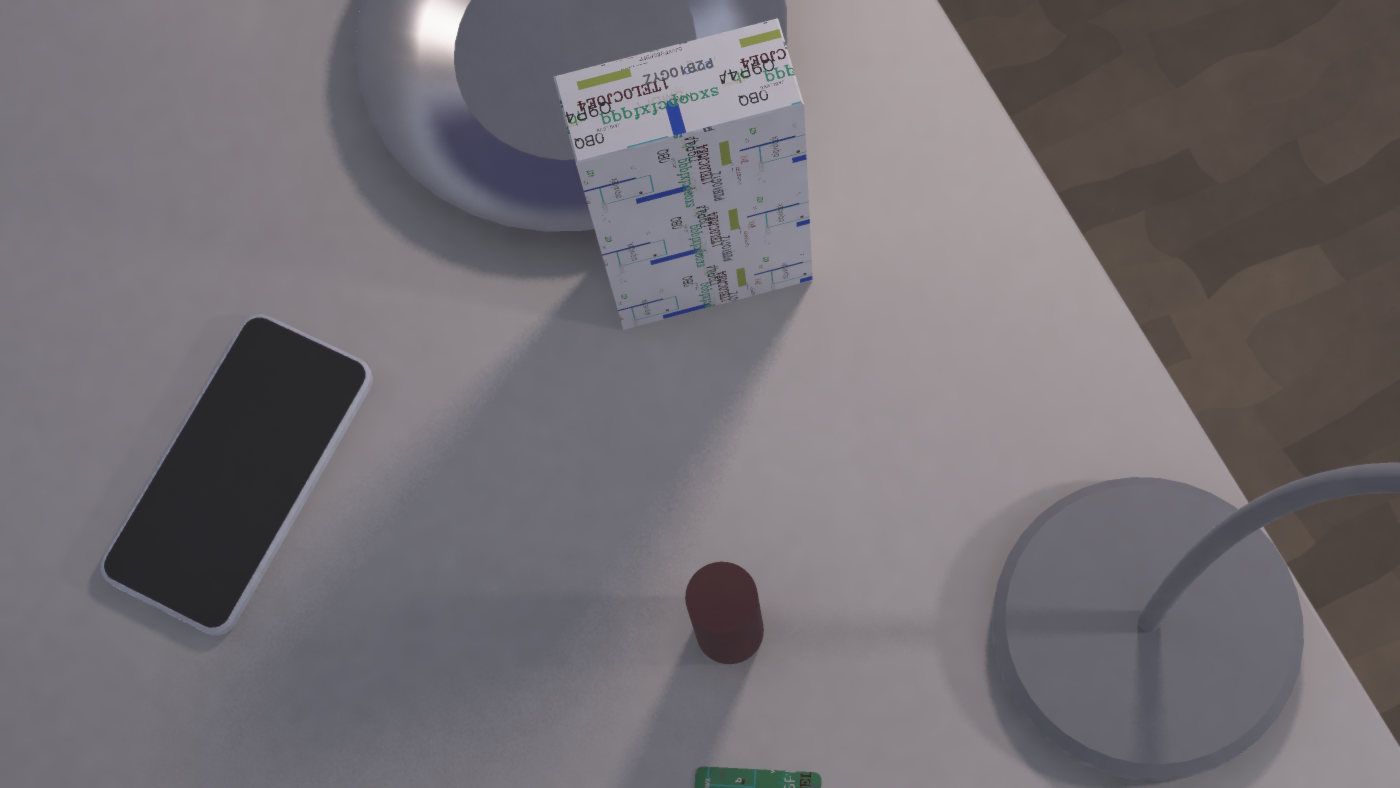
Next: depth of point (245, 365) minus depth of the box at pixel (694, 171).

Roughly 13.6cm.

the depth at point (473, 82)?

Roughly 104.3cm.

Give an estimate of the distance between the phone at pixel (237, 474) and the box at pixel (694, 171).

Roughly 26.9cm.

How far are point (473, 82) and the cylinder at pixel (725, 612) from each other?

Roughly 30.7cm.

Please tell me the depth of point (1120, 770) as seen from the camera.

Roughly 90.7cm.

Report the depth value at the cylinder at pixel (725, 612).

Roughly 89.1cm.

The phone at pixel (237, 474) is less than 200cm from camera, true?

Yep.

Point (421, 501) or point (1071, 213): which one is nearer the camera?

Point (421, 501).

